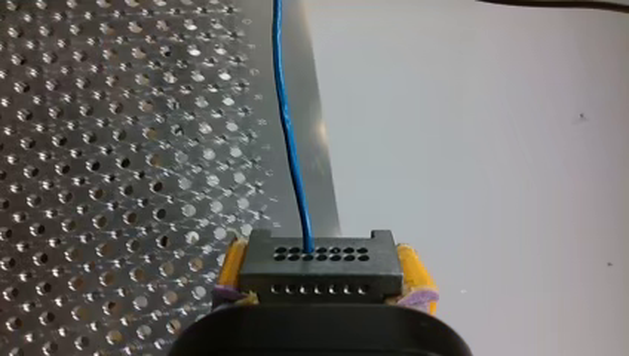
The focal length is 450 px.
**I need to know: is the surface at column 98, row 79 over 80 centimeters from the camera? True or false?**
False.

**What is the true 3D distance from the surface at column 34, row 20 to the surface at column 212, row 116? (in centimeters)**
Around 14.1 centimeters.

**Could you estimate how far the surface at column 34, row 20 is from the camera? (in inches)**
Around 12.6 inches.

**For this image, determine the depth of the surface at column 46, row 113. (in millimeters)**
Around 315 millimeters.

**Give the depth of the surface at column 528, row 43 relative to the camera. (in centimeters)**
Around 40.7 centimeters.

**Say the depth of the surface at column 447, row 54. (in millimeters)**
Around 389 millimeters.

